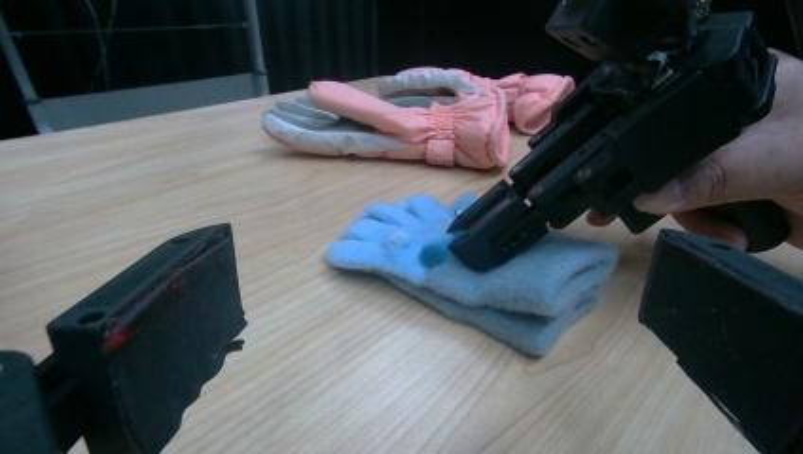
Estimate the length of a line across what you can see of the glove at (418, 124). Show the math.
Physical size ≈ 19.8 cm
Endpoints: (264, 118), (508, 129)
Size in the image = √((508 − 264)² + (129 − 118)²) = 244 px
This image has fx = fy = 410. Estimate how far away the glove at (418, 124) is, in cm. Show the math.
Distance from the camera = focal length × physical size ÷ size in the image = 410 × 19.8 ÷ 244 = 33.3 cm
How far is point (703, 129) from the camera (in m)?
0.146
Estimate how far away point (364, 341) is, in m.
0.176
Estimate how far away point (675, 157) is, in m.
0.151
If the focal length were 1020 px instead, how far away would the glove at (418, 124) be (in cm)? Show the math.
Distance from the camera = focal length × physical size ÷ size in the image = 1020 × 19.8 ÷ 244 = 82.8 cm
